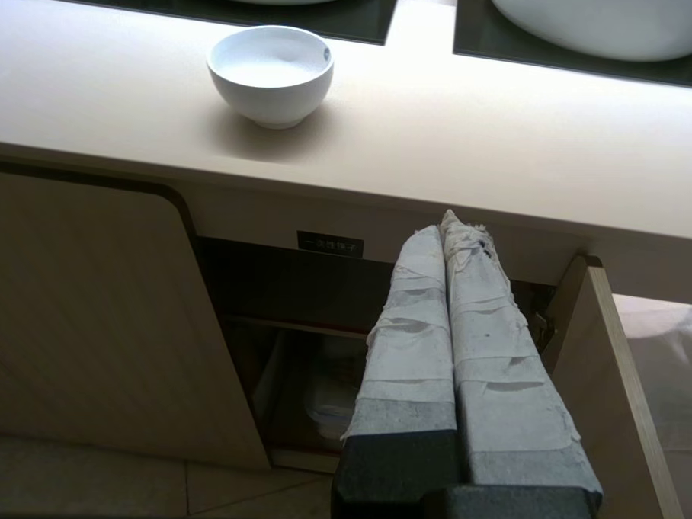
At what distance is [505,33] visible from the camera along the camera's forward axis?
60.9 centimetres

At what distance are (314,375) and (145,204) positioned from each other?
0.545 meters

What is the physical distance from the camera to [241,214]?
48.9cm

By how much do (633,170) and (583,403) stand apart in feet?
0.759

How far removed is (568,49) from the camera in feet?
1.926

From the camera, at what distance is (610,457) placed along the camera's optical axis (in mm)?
361

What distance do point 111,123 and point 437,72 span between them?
0.343m

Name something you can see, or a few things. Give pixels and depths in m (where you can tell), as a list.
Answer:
- door (613, 392): 0.365 m
- cabinet (295, 347)

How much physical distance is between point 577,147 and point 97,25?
0.561 metres

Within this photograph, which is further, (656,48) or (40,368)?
(40,368)

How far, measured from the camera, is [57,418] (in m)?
1.090

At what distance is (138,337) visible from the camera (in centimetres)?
71.9

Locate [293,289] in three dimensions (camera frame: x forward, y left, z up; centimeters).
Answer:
(81.2, 8.3, -4.8)

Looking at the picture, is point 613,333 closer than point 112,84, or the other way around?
point 613,333

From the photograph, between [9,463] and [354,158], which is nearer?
[354,158]

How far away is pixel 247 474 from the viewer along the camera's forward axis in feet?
3.891

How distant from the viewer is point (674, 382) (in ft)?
2.362

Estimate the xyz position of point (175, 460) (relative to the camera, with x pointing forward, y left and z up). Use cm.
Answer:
(121.8, 40.3, -48.3)
